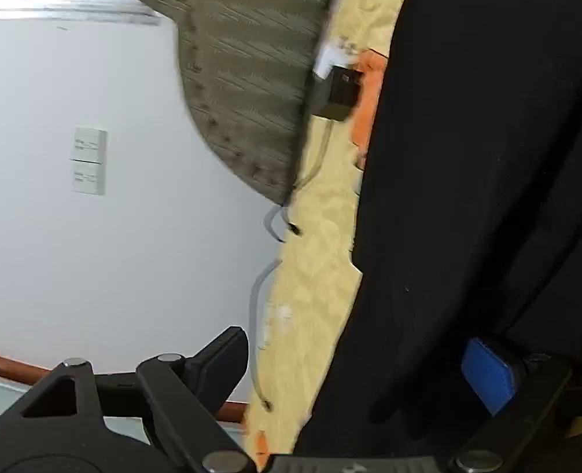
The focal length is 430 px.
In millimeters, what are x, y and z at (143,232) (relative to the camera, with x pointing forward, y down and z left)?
(1154, -10, 410)

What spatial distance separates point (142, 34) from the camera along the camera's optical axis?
946 millimetres

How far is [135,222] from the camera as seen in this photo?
44.98 inches

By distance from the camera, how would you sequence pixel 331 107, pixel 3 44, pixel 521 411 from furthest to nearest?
pixel 3 44 > pixel 331 107 > pixel 521 411

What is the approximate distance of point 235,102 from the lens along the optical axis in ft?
3.198

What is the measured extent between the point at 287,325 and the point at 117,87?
0.788 m

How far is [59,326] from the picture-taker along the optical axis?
1.278m

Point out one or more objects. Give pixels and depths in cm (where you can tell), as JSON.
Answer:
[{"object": "pants", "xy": [503, 134]}, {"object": "adapter", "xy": [336, 92], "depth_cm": 41.1}]

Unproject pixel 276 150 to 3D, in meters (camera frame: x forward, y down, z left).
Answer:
(1.025, -0.204, 0.036)

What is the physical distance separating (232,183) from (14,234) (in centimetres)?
72.2

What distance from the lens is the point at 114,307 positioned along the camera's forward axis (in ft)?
4.108

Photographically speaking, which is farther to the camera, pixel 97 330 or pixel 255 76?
pixel 97 330

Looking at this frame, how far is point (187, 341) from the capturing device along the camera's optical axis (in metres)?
1.313

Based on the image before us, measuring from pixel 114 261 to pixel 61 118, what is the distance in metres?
0.429

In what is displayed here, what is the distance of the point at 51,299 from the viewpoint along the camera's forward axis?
1235mm

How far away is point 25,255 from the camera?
3.836ft

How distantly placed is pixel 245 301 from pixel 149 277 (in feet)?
0.954

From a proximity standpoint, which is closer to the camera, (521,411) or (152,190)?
(521,411)
